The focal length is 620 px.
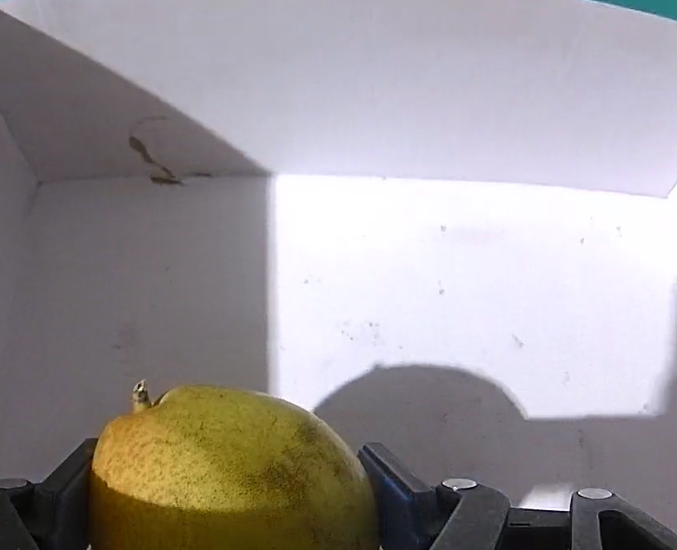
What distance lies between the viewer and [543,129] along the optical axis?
22.4 centimetres

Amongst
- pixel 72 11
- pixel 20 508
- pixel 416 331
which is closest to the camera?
pixel 20 508

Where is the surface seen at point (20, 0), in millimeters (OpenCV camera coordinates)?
(-93, -86, 158)

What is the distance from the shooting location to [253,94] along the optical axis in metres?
0.208

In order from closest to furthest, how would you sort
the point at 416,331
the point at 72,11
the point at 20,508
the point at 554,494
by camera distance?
the point at 20,508 → the point at 72,11 → the point at 554,494 → the point at 416,331

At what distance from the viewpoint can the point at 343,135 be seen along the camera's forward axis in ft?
0.746

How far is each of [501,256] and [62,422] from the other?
17.2 cm

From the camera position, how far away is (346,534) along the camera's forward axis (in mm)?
107

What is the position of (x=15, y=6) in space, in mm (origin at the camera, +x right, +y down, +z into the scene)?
(-96, -85, 160)

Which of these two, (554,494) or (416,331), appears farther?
(416,331)

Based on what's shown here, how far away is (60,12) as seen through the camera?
0.543 ft

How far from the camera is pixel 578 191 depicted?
0.840 ft

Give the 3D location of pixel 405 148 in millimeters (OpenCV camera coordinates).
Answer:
(26, -48, 234)

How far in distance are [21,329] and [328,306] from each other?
4.41 inches

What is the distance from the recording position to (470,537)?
85mm

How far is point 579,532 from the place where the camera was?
84mm

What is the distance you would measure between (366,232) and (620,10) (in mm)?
124

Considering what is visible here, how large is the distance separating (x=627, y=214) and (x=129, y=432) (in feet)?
0.747

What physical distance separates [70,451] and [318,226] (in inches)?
4.79

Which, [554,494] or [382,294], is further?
[382,294]

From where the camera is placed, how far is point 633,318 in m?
0.230

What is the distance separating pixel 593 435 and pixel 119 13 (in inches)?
8.32
